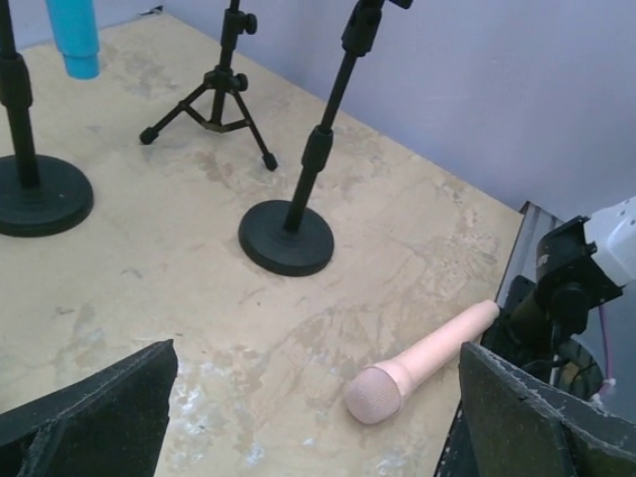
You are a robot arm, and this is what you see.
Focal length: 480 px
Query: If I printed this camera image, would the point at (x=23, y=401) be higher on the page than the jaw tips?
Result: No.
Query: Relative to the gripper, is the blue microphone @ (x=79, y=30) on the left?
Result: yes
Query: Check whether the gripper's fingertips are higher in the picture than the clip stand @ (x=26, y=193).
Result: No.
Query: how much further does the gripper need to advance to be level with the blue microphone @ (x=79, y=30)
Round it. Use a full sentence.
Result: Along where the gripper points, the separation between its tips and the blue microphone @ (x=79, y=30) is 30 centimetres.
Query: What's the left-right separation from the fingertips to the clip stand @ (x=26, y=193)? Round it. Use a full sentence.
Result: Measured left/right from the fingertips, the clip stand @ (x=26, y=193) sits 30 centimetres to the left.
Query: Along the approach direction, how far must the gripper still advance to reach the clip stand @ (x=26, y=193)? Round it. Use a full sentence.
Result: The fingertips would come level with the clip stand @ (x=26, y=193) after a forward move of 29 centimetres.
